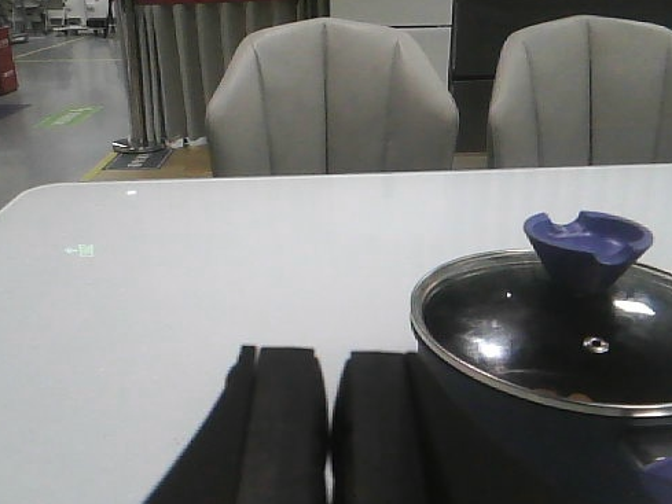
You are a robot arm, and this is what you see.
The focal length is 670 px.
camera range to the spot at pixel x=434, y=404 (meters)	0.1
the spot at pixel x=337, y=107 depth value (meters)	1.3
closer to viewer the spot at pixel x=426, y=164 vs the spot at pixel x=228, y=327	spot at pixel x=228, y=327
